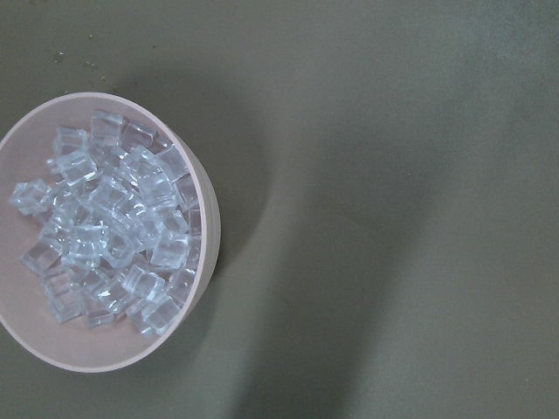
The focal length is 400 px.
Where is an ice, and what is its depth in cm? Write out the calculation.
Position in the image: (41, 257)
Edge pixels: (29, 268), (50, 247)
Size in pixels = √((50 - 29)² + (268 - 247)²) = 30 px
Real size ≈ 2.6 cm
Depth = focal length · real size / size in pixels = 400 · 2.6 / 30 = 34.7 cm
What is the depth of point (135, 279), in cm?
31.8
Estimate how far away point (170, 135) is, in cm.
26.9
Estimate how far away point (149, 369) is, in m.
0.378
